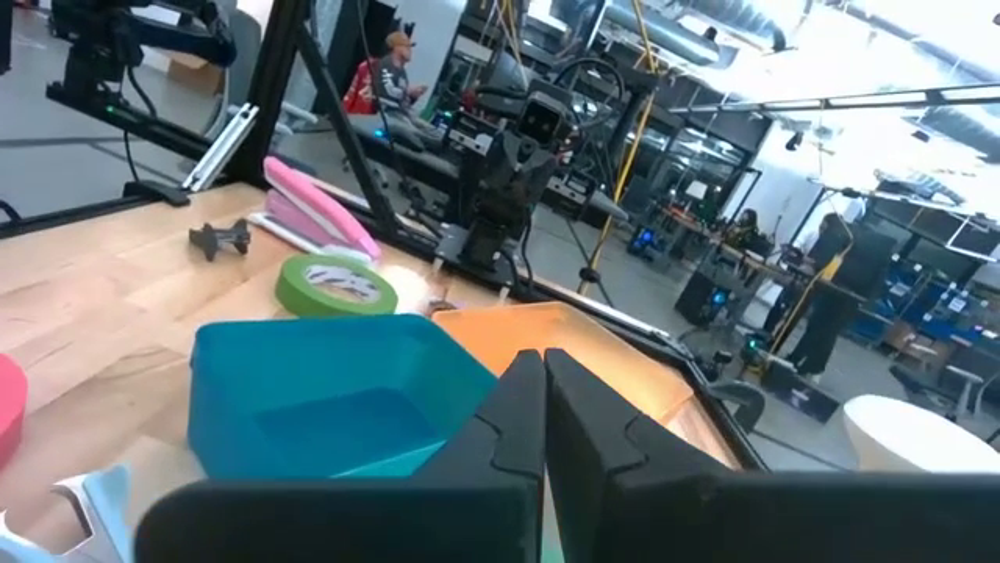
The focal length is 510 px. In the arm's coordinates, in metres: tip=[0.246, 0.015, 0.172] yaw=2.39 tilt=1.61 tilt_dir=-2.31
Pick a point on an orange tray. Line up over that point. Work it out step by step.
Orange tray: at (497, 330)
Spot straight below the gripper: below the picture
Error right in the picture: about 0.059 m
Error up in the picture: about 0.395 m
Picture right, in the arm's axes = (cos(yaw), sin(yaw)) = (cos(2.39), sin(2.39)) = (-0.731, 0.683)
Picture up, in the arm's axes = (-sin(yaw), cos(yaw)) = (-0.683, -0.731)
Move = error right * picture right + error up * picture up = 0.059 * (-0.731, 0.683) + 0.395 * (-0.683, -0.731) = (-0.313, -0.248) m
New position = tip + move = (0.246, 0.015) + (-0.313, -0.248) = (-0.067, -0.233) m
Length of the move = sqrt((-0.313)^2 + (-0.248)^2) = 0.399 m
Lined up to begin with (within 0.02 m)? 0.399 >= 0.02, so no
